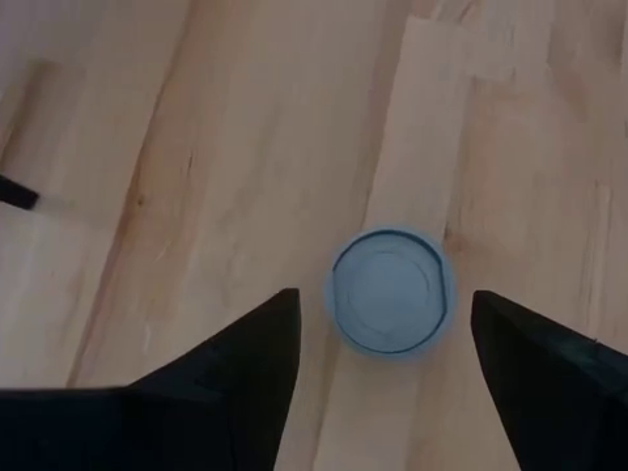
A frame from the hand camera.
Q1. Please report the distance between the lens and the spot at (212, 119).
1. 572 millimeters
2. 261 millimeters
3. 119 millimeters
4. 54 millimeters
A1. 2

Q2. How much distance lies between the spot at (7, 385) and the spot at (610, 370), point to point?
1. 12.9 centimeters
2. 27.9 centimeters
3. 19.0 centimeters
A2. 2

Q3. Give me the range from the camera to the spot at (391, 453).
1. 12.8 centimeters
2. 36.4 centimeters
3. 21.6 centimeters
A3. 3

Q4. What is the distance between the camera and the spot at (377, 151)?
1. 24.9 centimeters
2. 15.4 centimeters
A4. 1

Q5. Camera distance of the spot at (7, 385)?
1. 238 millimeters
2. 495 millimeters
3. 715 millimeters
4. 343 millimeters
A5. 1

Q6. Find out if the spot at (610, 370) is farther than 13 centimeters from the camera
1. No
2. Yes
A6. 1

